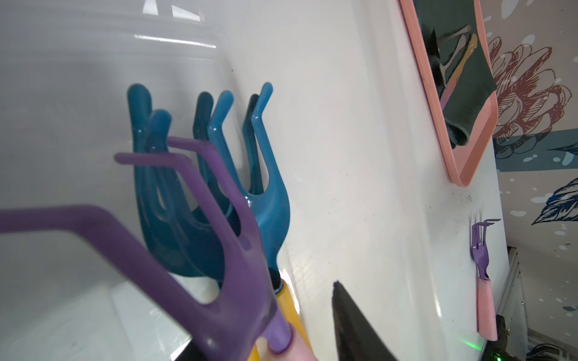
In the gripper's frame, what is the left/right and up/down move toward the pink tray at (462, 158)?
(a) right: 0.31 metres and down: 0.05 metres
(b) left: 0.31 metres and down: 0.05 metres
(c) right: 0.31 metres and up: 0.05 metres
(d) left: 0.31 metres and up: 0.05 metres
a

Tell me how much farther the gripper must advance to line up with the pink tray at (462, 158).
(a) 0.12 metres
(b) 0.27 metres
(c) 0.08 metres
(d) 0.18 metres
b

